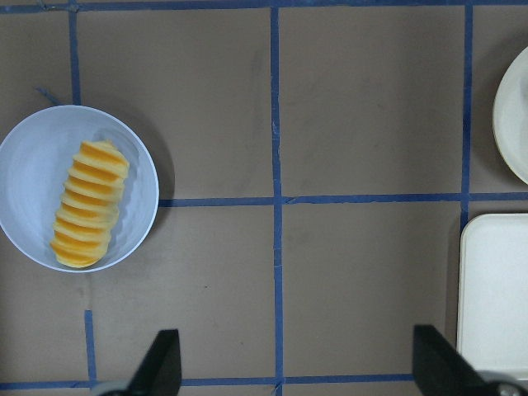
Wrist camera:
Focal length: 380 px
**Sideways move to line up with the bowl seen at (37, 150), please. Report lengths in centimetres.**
left by 29.5 centimetres

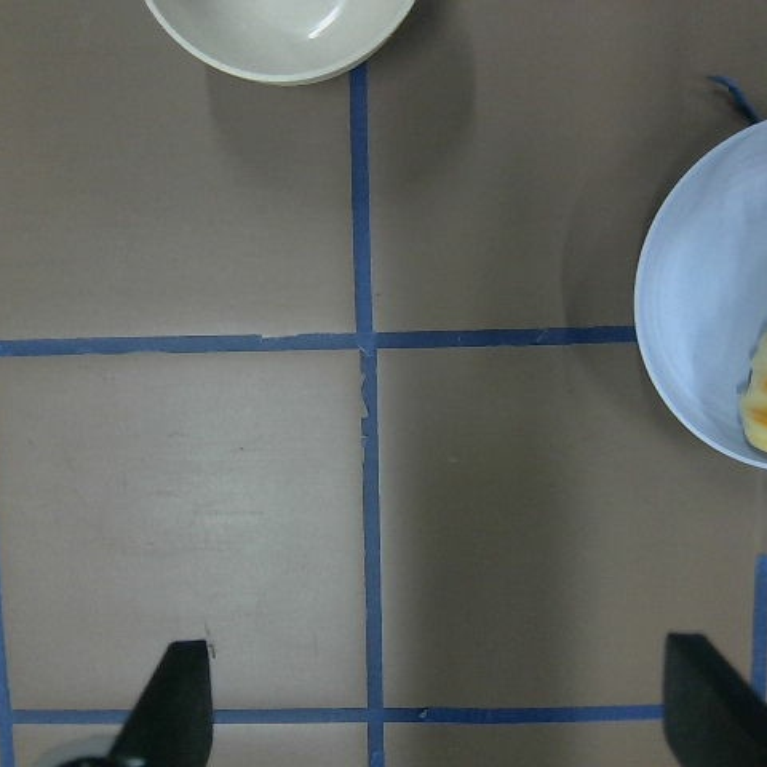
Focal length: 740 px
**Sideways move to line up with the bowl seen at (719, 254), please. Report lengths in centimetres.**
right by 18.6 centimetres

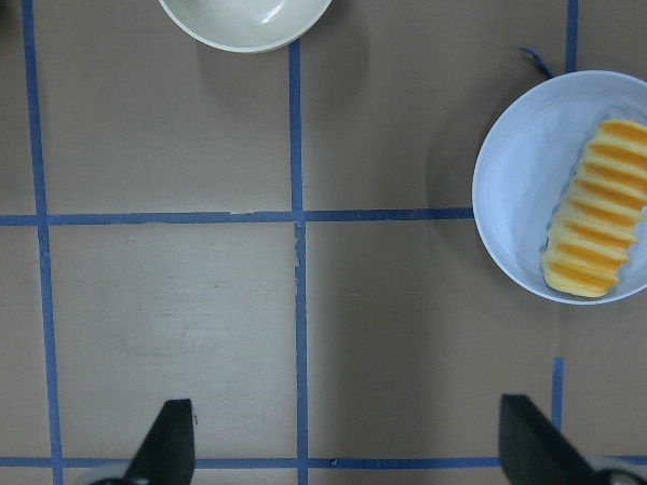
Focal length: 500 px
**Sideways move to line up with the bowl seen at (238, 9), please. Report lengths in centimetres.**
left by 7.3 centimetres

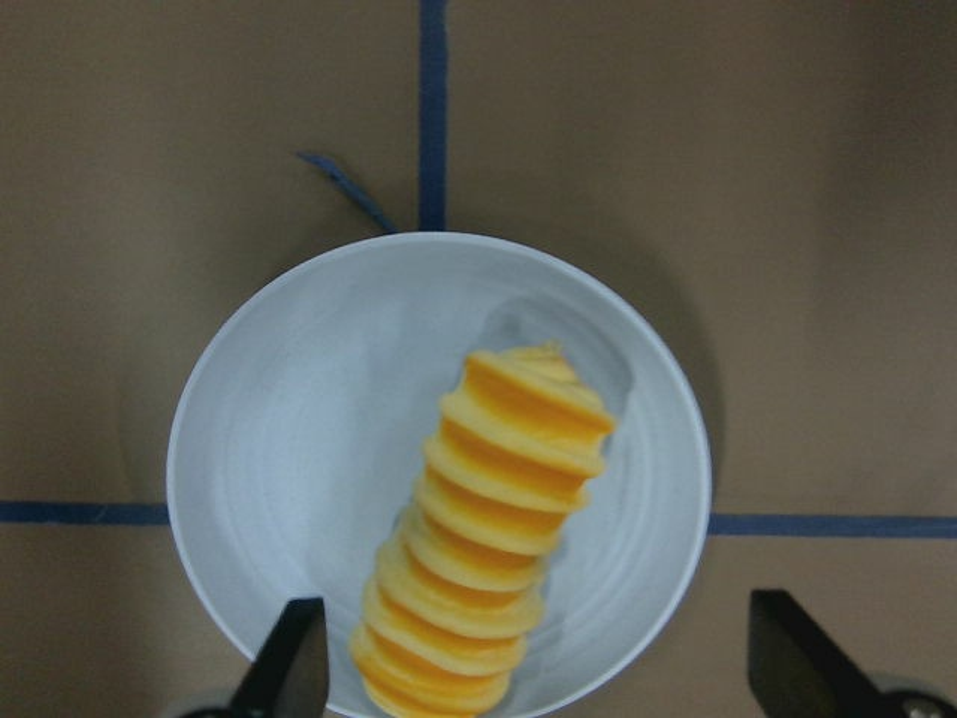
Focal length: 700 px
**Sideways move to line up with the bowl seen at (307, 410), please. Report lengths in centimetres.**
left by 8.1 centimetres

